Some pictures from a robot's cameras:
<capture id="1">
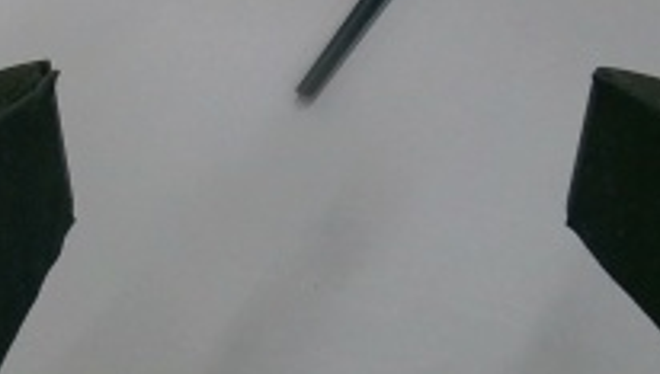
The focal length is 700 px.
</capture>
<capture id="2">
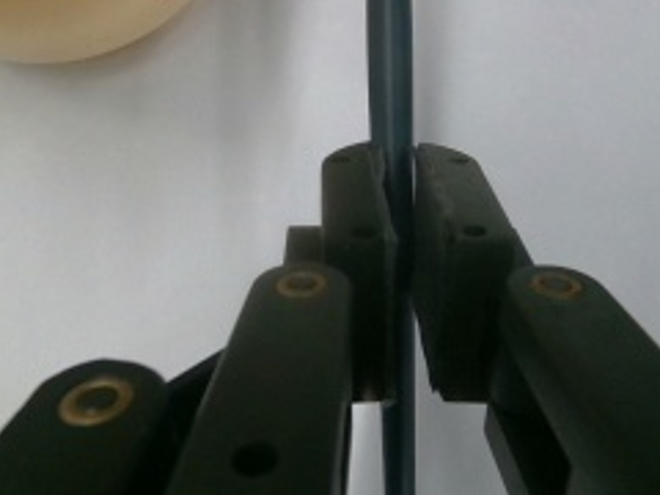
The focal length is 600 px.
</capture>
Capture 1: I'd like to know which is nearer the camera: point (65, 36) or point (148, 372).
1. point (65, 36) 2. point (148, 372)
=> 2.
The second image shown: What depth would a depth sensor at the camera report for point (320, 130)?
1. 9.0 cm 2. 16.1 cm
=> 2.
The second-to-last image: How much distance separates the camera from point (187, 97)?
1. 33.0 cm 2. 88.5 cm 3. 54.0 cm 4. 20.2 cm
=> 4.
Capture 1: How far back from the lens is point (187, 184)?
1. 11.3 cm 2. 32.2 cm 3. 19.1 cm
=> 3.
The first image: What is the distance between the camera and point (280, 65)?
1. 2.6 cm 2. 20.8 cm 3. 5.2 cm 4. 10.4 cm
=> 2.
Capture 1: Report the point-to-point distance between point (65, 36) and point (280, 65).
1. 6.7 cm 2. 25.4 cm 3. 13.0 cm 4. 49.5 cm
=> 1.
